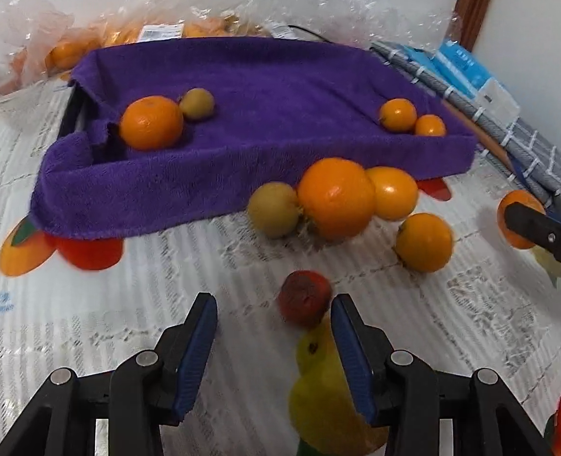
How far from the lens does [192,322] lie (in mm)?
97

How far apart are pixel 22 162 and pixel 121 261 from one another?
5.21 inches

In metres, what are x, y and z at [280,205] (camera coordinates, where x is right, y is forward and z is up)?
(0.000, 0.145, 0.011)

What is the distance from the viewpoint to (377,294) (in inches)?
5.82

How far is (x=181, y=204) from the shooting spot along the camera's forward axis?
14.3 centimetres

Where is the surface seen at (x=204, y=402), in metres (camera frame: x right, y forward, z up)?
(-0.029, 0.099, -0.067)

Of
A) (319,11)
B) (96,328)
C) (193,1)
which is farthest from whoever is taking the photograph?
(319,11)

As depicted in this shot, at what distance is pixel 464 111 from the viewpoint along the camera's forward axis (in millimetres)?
278

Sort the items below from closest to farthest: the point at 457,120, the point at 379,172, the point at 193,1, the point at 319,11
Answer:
the point at 379,172 < the point at 457,120 < the point at 193,1 < the point at 319,11

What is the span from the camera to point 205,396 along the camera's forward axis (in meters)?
0.101

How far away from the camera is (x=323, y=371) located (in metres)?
0.116

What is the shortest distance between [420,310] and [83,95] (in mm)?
269

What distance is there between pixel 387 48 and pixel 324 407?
0.386 m

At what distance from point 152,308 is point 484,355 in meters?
0.174

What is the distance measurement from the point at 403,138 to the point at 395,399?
0.168 meters

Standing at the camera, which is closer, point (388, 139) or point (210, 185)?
point (210, 185)

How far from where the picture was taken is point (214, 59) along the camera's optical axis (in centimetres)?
27.5

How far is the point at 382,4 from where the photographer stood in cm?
44.3

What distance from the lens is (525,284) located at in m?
0.169

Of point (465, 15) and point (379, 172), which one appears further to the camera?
point (465, 15)

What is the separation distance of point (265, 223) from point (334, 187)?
3.7 centimetres

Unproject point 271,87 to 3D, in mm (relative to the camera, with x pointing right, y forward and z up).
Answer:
(-9, 269, 135)

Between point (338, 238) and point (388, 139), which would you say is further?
point (388, 139)
